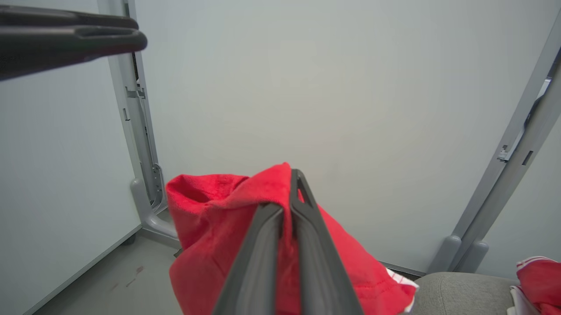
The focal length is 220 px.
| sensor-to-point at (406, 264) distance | 63.8 centimetres |
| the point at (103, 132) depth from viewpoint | 53.5 centimetres |
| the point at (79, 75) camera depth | 45.5 centimetres |
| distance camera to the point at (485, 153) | 47.6 centimetres |
